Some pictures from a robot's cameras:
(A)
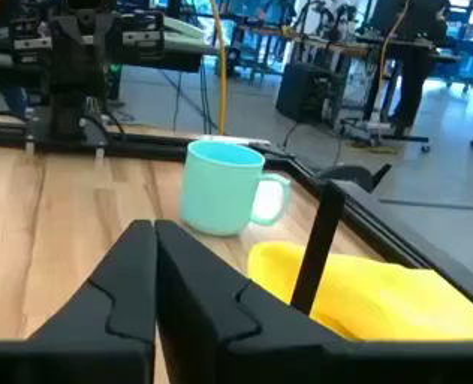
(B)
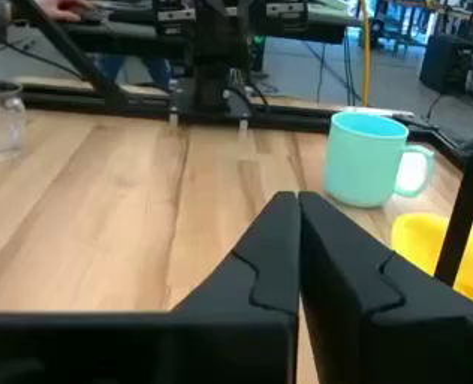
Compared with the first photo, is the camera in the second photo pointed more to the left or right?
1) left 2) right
1
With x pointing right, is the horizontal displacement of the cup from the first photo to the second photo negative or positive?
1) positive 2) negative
1
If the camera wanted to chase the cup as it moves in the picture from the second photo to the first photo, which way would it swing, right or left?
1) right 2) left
2
